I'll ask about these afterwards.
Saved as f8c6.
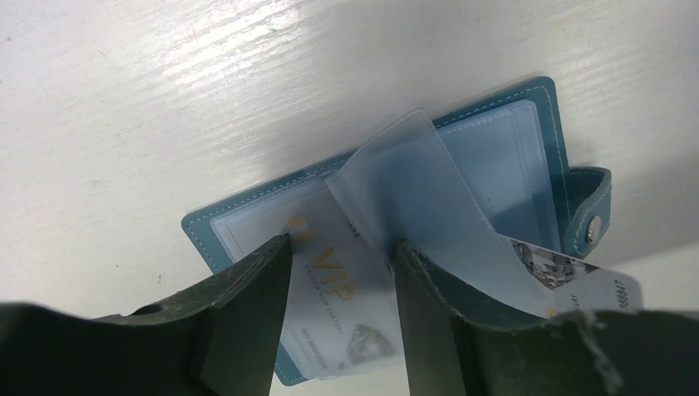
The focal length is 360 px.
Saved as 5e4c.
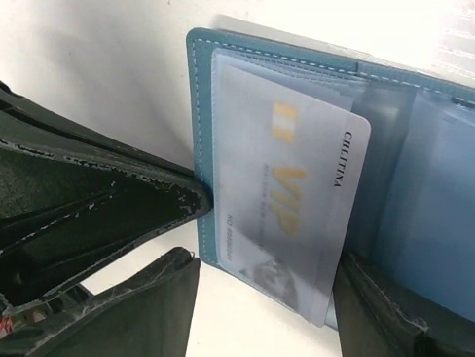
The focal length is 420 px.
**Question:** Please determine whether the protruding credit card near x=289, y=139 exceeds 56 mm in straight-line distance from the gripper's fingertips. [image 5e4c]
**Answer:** No.

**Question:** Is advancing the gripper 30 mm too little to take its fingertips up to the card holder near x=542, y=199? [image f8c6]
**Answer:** No.

